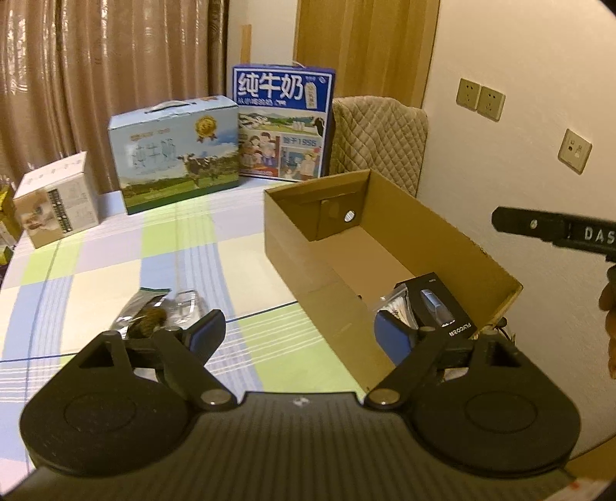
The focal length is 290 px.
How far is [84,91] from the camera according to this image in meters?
0.933

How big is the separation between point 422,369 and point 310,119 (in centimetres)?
60.3

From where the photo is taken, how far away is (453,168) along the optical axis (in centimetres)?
83.2

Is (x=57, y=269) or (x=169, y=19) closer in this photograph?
(x=57, y=269)

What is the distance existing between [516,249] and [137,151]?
998 mm

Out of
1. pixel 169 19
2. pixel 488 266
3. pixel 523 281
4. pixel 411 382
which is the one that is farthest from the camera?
pixel 169 19

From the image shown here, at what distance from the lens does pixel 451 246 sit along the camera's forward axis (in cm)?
39.1

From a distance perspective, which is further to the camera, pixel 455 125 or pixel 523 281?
pixel 455 125

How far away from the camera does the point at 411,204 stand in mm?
440

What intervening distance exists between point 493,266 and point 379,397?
14.21 inches

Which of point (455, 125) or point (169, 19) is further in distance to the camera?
point (169, 19)

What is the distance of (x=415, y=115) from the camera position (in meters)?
0.824

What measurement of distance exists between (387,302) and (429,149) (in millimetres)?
749

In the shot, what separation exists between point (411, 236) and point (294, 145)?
0.340m

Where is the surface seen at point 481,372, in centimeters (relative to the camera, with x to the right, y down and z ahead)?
(4.9, 3.4, 6.2)

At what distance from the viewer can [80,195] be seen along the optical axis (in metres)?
0.450

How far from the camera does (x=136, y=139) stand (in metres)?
0.461

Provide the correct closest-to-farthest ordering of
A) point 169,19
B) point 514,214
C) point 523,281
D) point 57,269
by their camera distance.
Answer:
point 514,214 → point 57,269 → point 523,281 → point 169,19

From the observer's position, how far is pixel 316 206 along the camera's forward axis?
48.0 centimetres

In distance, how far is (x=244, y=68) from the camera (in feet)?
1.727

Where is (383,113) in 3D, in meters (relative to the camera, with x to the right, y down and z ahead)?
(0.241, -0.391, 0.768)

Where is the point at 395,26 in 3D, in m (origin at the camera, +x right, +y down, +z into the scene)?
(0.277, -0.646, 0.635)

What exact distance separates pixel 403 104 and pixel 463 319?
71.1 cm
